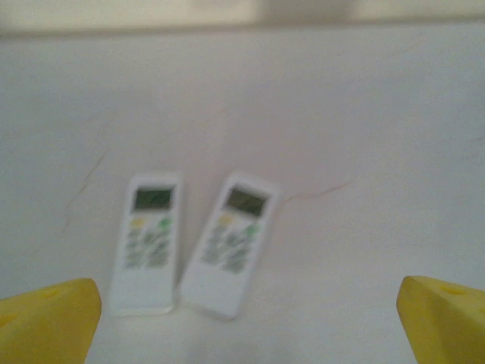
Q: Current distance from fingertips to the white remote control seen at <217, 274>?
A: ~180 mm.
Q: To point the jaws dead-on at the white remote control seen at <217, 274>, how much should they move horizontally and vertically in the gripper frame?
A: Left 25 mm / down 118 mm.
